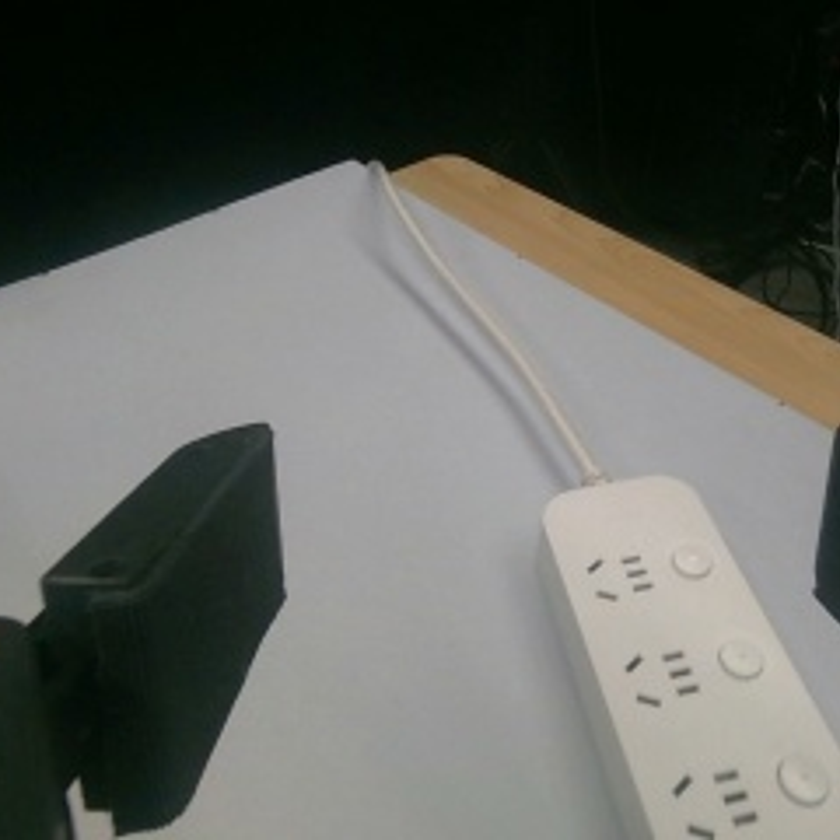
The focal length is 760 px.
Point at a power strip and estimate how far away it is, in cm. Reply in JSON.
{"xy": [722, 761], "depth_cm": 23.5}
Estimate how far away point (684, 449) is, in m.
0.378
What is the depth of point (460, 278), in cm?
48.7
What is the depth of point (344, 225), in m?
0.537
